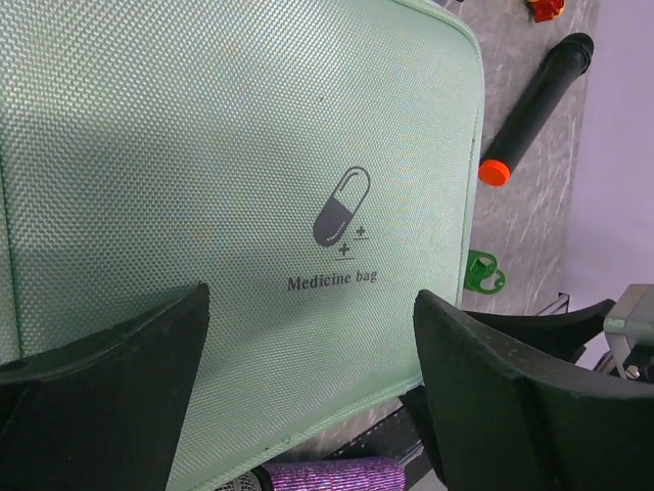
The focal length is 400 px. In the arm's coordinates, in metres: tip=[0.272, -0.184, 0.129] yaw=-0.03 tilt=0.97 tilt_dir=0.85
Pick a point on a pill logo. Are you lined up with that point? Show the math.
Pill logo: at (339, 210)
Where the gripper would land if lowered vertically: (275, 283)
Offset right in the image ≈ 0.033 m
Offset up in the image ≈ 0.028 m
Image right, in the arm's axes = (cos(yaw), sin(yaw)) = (cos(-0.03), sin(-0.03)) = (1.000, -0.030)
Image up, in the arm's axes = (-sin(yaw), cos(yaw)) = (0.030, 1.000)
Move = offset right × image right + offset up × image up = 0.033 × (1.000, -0.030) + 0.028 × (0.030, 1.000) = (0.034, 0.027) m
Goal = tip + move = (0.272, -0.184) + (0.034, 0.027) = (0.306, -0.157) m
Distance to move = √(0.034² + 0.027²) = 0.043 m
Lined up (within 0.02 m)? 0.043 ≥ 0.02, so no
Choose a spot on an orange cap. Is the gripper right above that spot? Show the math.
Orange cap: at (494, 171)
Where the gripper would land if lowered vertically: (275, 283)
Offset right in the image ≈ 0.337 m
Offset up in the image ≈ 0.047 m
Image right, in the arm's axes = (cos(yaw), sin(yaw)) = (cos(-0.03), sin(-0.03)) = (1.000, -0.030)
Image up, in the arm's axes = (-sin(yaw), cos(yaw)) = (0.030, 1.000)
Move = offset right × image right + offset up × image up = 0.337 × (1.000, -0.030) + 0.047 × (0.030, 1.000) = (0.338, 0.037) m
Goal = tip + move = (0.272, -0.184) + (0.338, 0.037) = (0.610, -0.147) m
Distance to move = √(0.338² + 0.037²) = 0.340 m
Lined up (within 0.02 m)? 0.340 ≥ 0.02, so no
